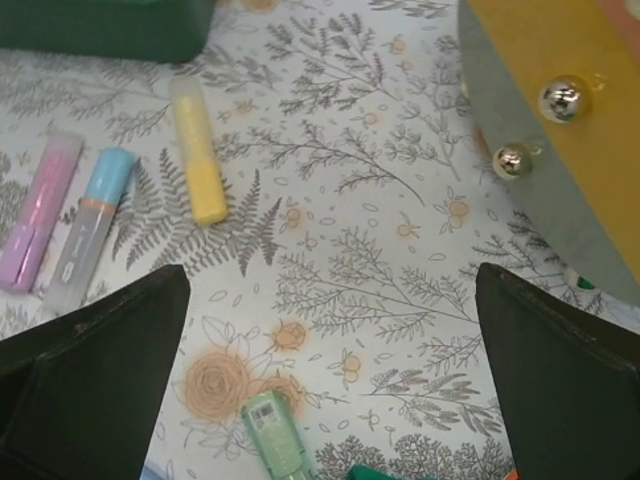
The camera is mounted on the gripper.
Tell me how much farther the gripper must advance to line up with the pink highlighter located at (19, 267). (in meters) About 0.108 meters
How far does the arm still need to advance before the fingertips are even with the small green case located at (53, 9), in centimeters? About 24.2 centimeters
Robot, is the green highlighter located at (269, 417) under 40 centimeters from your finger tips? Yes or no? Yes
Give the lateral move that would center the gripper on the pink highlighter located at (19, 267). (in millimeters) 208 millimeters to the left
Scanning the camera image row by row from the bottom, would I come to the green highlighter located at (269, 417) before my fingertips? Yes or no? Yes
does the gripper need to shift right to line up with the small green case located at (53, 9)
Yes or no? No
